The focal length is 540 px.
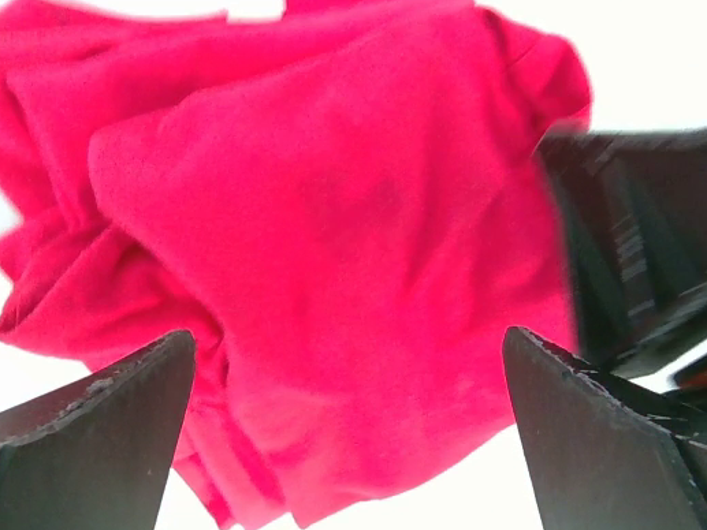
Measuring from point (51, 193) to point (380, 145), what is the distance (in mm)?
127

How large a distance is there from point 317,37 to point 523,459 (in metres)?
0.280

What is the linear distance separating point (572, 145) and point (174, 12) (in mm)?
173

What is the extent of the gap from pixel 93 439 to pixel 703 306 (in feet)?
0.378

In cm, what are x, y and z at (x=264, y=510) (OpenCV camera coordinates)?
(-4.3, 11.8, 25.3)

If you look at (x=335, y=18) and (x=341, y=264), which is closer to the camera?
(x=341, y=264)

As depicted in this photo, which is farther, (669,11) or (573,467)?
(669,11)

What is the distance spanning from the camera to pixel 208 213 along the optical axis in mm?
163

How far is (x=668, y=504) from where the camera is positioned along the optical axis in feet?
0.233

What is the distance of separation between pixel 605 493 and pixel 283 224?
117 mm

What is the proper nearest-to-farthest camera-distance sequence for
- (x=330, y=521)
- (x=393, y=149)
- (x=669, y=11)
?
(x=393, y=149)
(x=330, y=521)
(x=669, y=11)

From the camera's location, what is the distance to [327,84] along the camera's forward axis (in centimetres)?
18.2

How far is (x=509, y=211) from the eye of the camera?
19.2cm

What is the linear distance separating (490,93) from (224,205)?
104 mm

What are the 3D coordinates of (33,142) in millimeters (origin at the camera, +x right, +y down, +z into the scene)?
(-116, -44, 192)

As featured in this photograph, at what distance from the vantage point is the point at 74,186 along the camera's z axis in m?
0.193

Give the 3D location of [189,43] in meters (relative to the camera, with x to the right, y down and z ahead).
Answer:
(-0.064, -0.087, 0.208)

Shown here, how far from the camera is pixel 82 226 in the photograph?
0.197 meters

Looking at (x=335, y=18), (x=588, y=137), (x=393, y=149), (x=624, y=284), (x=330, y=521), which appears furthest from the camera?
(x=330, y=521)

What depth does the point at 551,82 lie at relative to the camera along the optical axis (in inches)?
7.80

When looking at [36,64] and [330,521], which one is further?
[330,521]

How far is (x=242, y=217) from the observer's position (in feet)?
0.546

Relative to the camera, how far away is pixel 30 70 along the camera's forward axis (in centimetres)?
18.5
